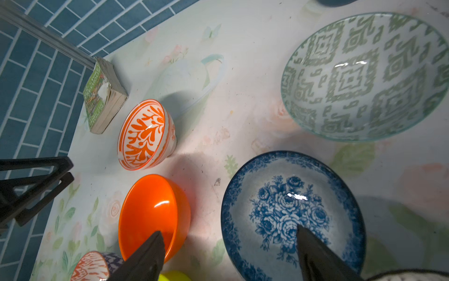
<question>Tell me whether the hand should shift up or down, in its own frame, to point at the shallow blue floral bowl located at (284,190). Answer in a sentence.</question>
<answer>It's down in the gripper's frame.</answer>
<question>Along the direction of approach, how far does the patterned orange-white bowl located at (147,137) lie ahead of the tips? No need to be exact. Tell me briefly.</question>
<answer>Close to 202 mm.</answer>
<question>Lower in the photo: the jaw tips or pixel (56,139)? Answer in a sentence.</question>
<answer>In the photo, the jaw tips appear lower than pixel (56,139).</answer>
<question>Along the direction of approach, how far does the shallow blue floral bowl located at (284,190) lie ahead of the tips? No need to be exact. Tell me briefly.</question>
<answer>Close to 80 mm.</answer>
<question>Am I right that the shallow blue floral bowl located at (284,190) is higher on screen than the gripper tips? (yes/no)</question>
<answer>Yes.</answer>
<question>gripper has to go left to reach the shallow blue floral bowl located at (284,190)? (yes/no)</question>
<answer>No</answer>
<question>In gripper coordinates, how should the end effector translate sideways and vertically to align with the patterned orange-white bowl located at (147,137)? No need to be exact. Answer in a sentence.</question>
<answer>You'd move 148 mm left and 29 mm down.</answer>
